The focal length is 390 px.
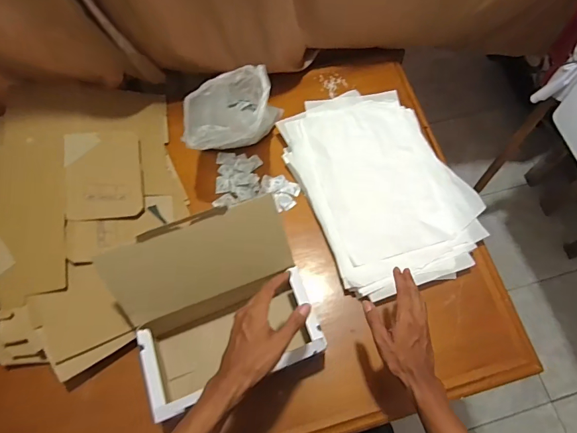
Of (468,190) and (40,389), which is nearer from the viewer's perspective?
(40,389)

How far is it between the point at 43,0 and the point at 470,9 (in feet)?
2.633

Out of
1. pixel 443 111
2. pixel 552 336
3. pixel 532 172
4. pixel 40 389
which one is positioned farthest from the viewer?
pixel 443 111

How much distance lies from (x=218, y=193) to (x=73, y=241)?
0.281 metres

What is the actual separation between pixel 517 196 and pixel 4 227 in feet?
5.781

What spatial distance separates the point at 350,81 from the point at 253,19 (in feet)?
0.956

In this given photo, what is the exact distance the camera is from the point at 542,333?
1.415m

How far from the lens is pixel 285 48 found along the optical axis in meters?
0.818

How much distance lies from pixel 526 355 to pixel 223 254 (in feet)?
1.895

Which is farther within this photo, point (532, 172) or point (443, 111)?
point (443, 111)

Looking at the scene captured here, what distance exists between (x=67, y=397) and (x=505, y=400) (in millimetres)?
1376

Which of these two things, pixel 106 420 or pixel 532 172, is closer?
pixel 106 420

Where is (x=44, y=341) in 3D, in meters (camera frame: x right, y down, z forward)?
(-0.408, 0.209, 0.677)

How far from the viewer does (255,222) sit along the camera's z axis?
0.632 metres

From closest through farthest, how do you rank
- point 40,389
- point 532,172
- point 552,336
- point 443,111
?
point 40,389 → point 552,336 → point 532,172 → point 443,111

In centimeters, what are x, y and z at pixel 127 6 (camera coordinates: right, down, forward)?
(-27.0, -35.3, 68.3)

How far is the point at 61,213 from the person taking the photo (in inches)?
29.16

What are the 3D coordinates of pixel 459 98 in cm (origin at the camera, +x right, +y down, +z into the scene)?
(82.1, -56.5, 186.5)

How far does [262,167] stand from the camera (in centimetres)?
87.3

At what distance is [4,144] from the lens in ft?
2.562

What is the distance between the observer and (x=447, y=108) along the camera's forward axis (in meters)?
1.909

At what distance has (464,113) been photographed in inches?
73.49

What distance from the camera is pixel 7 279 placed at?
2.289ft
